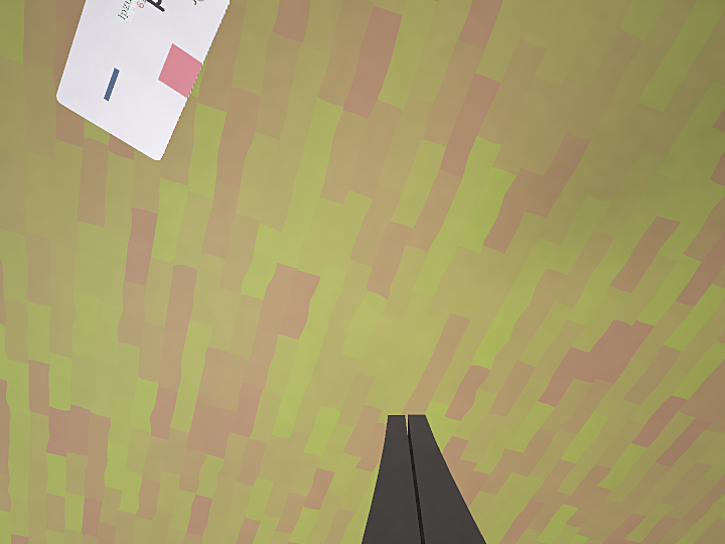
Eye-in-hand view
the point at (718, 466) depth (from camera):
28.1 cm
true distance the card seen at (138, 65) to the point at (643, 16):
23.3 cm
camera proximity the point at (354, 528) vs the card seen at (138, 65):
the card seen at (138, 65)
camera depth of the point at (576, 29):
17.6 cm
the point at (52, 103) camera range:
18.9 cm
